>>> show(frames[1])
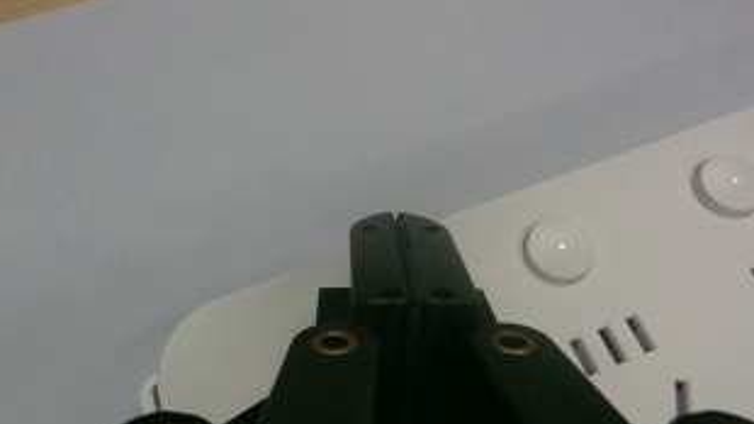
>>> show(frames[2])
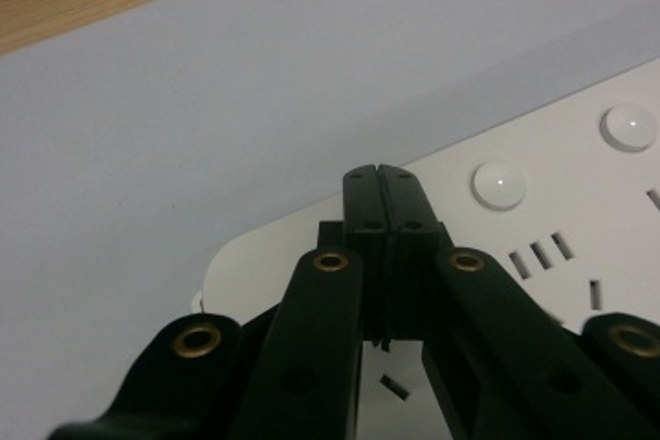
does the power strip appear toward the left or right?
Right.
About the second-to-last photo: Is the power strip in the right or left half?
Right.
